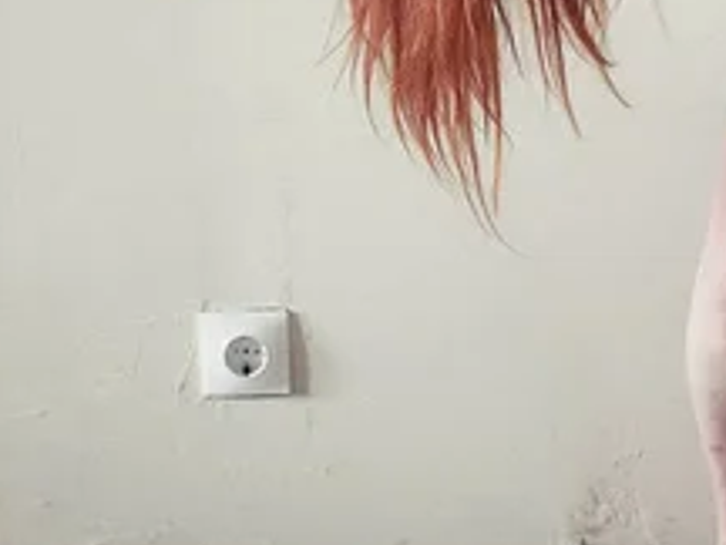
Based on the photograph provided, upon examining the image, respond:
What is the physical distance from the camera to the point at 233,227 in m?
2.06

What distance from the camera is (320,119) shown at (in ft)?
6.66

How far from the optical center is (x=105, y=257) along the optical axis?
2074 mm

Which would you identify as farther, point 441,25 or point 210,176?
point 210,176

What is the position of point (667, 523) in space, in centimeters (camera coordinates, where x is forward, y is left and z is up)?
(210, -28, -23)

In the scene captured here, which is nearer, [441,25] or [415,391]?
[441,25]

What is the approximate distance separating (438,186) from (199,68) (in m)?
0.24

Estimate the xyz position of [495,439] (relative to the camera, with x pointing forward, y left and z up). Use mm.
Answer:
(2089, -122, -152)

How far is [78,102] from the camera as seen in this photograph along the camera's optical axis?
6.69 feet

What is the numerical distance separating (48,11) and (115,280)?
252mm

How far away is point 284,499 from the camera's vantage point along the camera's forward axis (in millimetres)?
2117

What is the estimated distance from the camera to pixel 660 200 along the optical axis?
2023mm

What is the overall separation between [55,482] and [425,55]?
784 mm

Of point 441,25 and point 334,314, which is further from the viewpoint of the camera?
point 334,314

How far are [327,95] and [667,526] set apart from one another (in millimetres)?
505

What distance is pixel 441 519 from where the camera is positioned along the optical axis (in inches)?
83.1

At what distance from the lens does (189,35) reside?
2.02 metres

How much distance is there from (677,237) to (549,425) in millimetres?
211

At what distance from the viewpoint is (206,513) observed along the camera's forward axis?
2.12m

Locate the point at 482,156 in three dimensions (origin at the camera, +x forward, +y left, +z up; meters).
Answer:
(1.97, -0.10, 0.10)

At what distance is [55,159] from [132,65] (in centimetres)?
11
